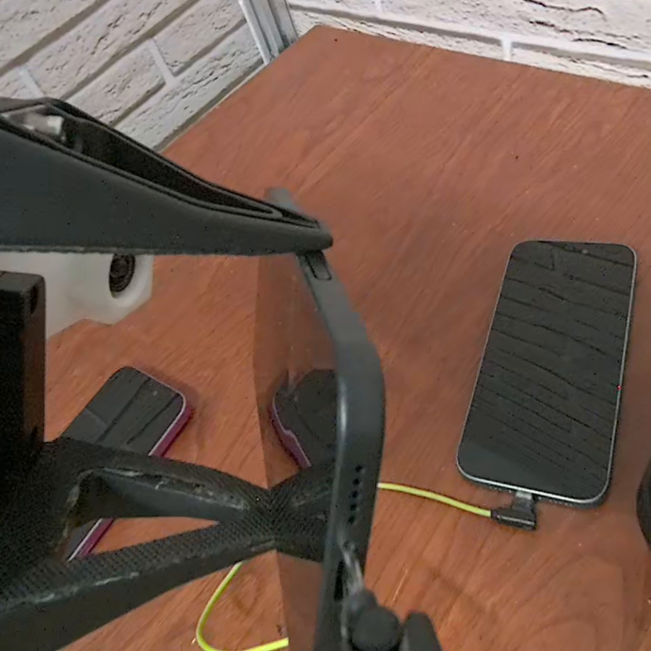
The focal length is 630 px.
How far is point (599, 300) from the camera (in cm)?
33.4
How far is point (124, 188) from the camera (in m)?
0.113
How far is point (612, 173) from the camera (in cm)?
40.8
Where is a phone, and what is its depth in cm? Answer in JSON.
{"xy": [539, 432], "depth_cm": 29.8}
